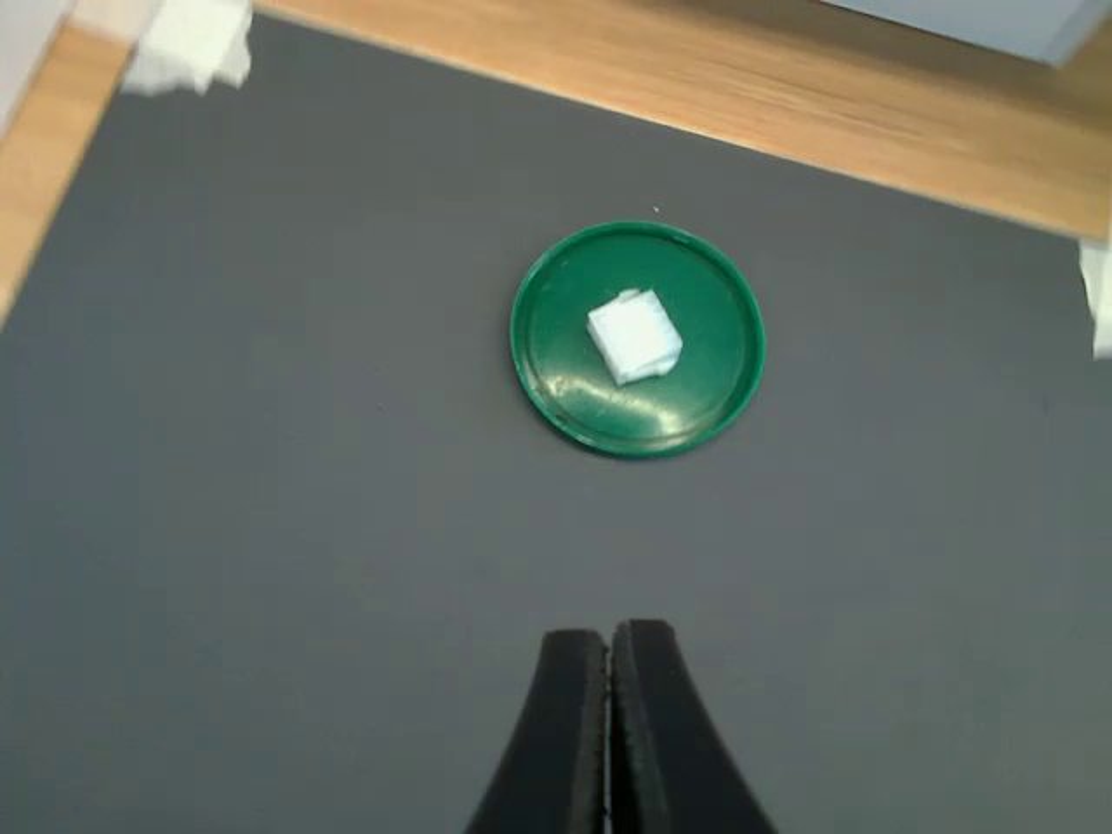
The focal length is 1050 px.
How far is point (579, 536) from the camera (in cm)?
34.8
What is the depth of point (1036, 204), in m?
0.40
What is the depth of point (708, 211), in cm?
38.9
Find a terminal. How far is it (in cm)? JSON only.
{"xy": [631, 334], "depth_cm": 36.4}
